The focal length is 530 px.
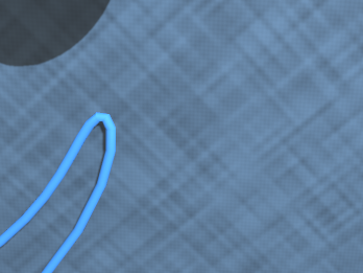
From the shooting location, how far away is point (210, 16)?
18.9 centimetres

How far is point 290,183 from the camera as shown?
20.9 centimetres

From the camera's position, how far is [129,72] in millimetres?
202

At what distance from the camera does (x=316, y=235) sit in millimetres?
216

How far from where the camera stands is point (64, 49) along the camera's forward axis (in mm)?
202

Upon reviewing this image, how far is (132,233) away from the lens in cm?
22.8
